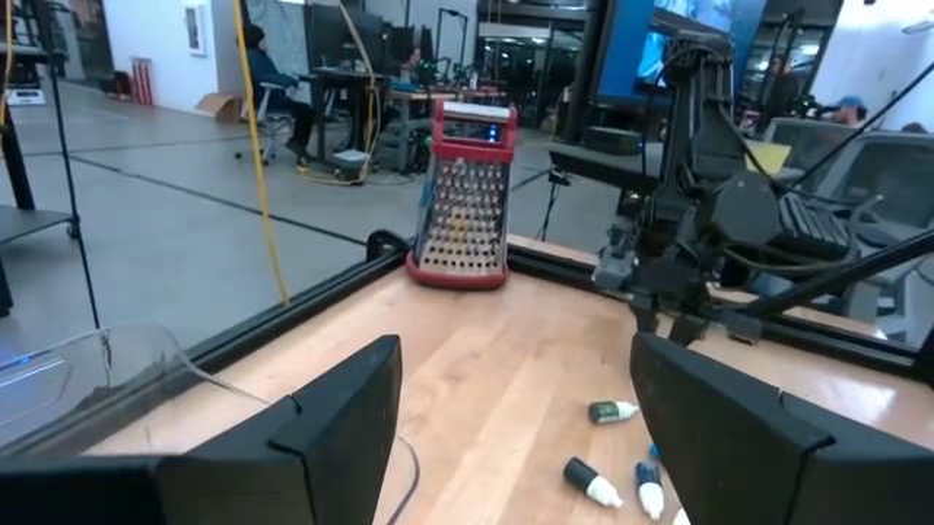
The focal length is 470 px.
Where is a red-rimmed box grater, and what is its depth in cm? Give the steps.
Position in the image: (456, 260)
Endpoints: (455, 288), (475, 105)
Size in the image = √((475 - 455)² + (288 - 105)²) = 184 px
Actual size ≈ 25.2 cm
Depth = focal length × actual size / size in the image = 470 × 25.2 / 184 = 64.4 cm
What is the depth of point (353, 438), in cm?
7.5
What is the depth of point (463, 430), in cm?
42.4
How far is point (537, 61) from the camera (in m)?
5.041
